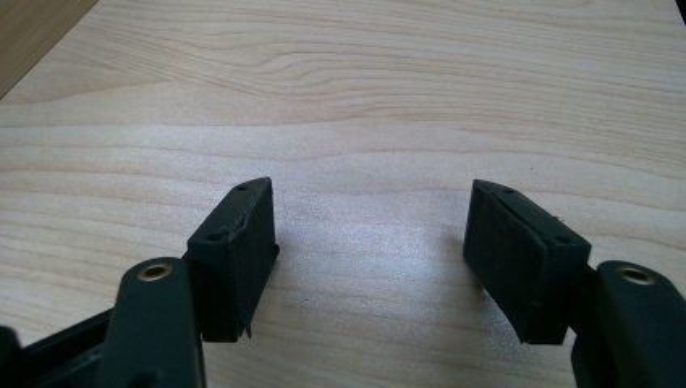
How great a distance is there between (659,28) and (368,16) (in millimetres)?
134

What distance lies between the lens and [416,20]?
16.3 centimetres

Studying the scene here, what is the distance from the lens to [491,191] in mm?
86

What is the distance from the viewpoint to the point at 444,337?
0.097m

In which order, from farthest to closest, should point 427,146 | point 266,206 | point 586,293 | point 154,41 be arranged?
point 154,41
point 427,146
point 266,206
point 586,293

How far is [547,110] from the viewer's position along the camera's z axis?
137 millimetres

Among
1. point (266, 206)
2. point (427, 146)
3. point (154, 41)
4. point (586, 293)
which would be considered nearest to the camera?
point (586, 293)

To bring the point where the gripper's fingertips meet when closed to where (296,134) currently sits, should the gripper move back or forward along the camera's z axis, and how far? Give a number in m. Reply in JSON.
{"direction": "forward", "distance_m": 0.018}

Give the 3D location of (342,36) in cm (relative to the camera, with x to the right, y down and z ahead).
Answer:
(0.0, -7.1, 15.7)

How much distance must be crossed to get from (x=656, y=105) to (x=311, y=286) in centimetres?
15.2

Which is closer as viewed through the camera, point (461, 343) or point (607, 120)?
point (461, 343)

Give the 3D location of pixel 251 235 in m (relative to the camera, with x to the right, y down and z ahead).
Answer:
(-0.020, 0.009, 0.076)

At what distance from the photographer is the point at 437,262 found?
0.108 meters

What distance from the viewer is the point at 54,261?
0.350 ft

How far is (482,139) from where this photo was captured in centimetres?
13.0

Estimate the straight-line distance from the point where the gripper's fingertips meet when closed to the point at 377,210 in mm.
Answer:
5

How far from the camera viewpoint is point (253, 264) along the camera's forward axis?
7.7 centimetres

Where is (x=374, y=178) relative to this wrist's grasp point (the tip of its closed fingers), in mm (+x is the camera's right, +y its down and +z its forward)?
(2, -12, 10)

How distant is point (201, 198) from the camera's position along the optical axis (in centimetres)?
11.8

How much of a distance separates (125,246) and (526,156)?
13.9 centimetres

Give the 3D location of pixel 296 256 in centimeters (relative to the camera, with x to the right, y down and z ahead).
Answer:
(-1.4, 1.9, 10.8)

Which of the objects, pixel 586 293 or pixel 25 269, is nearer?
pixel 586 293

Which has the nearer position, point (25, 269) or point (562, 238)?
point (562, 238)

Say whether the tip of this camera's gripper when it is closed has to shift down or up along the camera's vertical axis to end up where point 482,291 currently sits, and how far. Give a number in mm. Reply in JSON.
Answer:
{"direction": "down", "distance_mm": 22}

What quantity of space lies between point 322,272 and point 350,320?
0.016 metres

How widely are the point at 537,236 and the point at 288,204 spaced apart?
0.074 meters
